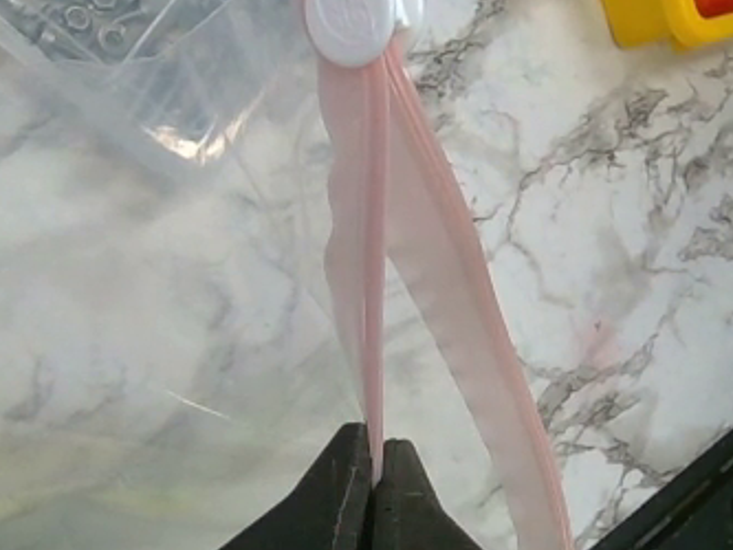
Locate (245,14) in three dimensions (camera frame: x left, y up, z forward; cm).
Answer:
(5.1, 11.0, 37.9)

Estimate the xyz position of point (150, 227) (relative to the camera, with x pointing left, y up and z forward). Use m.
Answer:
(0.088, 0.019, 0.360)

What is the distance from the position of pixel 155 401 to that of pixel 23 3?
16.0cm

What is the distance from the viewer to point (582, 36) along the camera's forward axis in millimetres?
493

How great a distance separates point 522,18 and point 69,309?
0.929 feet

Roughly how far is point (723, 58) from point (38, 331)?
0.448 meters

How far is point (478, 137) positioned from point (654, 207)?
13.2 cm

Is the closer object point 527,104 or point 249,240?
point 249,240

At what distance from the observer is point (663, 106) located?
52.2 centimetres

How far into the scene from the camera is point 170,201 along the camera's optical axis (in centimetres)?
36.5

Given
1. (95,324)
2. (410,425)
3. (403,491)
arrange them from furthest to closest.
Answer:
(410,425), (95,324), (403,491)

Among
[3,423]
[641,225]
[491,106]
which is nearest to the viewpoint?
[3,423]

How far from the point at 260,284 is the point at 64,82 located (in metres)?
0.111

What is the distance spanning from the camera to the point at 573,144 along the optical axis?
0.482m

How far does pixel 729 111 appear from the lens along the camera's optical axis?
55.3cm

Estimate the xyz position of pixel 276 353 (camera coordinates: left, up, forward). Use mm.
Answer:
(39, -35, 380)

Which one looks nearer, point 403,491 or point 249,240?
point 403,491

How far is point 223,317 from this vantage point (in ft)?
1.214

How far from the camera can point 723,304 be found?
20.91 inches

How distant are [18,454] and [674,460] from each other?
360 millimetres

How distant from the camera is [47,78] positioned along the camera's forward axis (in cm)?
34.3

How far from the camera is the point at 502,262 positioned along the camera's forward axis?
0.448 metres

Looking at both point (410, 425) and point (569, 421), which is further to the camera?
point (569, 421)
